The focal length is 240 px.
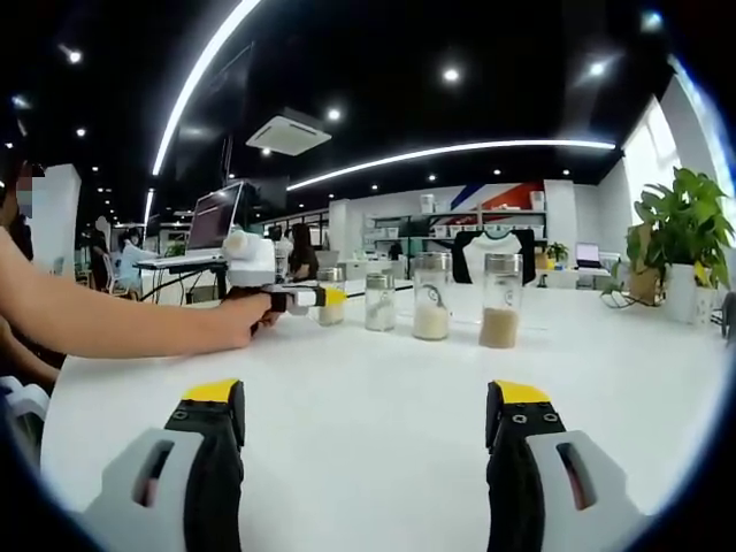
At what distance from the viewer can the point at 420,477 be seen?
9.6cm

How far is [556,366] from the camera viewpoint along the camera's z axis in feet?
0.642

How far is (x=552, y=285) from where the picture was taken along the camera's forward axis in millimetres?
2052

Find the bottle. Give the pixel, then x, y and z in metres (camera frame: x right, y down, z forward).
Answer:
(331, 313), at (-0.056, 0.061, 0.391)

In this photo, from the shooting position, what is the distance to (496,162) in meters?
4.140

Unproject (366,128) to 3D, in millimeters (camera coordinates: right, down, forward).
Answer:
(1, -2274, 3234)

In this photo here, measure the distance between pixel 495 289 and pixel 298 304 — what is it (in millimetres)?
256

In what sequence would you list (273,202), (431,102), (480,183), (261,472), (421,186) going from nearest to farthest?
(261,472) → (273,202) → (431,102) → (480,183) → (421,186)

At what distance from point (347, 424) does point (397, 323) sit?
27.7 cm

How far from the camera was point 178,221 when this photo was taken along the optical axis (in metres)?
4.855

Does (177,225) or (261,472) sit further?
(177,225)

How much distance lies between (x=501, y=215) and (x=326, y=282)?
16.381 feet

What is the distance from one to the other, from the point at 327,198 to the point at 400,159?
2.488 metres

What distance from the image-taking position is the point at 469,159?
4.240 meters

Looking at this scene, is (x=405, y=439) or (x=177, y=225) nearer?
(x=405, y=439)

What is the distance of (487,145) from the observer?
2.943 meters

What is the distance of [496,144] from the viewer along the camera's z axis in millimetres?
2852

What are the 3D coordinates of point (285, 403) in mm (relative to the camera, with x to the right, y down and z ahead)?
(-66, 104, 172)
